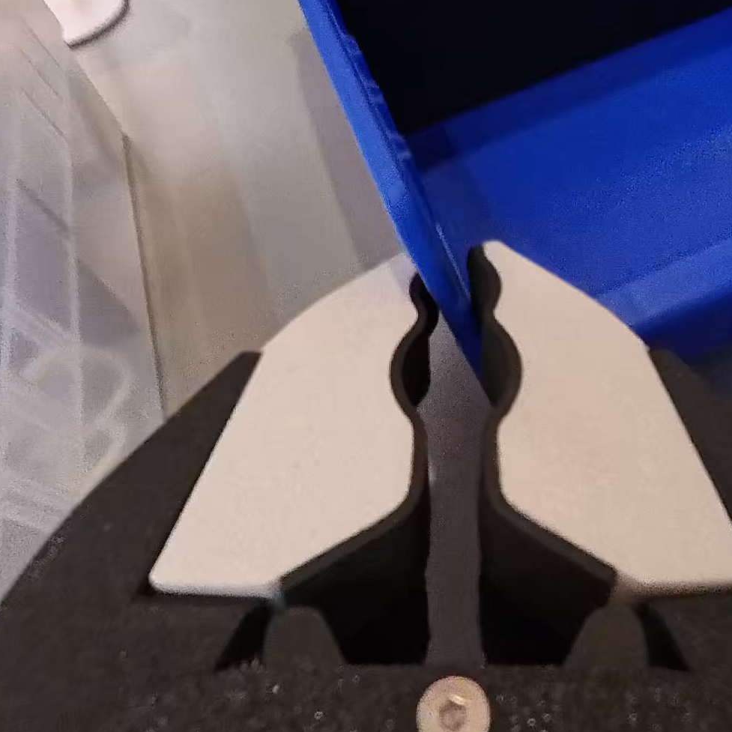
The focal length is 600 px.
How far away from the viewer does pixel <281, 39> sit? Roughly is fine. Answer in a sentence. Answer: It's roughly 31 cm from the lens.
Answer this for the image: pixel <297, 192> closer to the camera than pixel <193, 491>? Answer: no
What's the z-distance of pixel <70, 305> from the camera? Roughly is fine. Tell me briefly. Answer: 18 cm from the camera.
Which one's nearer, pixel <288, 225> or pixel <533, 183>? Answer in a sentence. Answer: That's pixel <533, 183>.
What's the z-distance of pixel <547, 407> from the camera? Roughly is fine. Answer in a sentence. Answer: It's about 8 cm away.
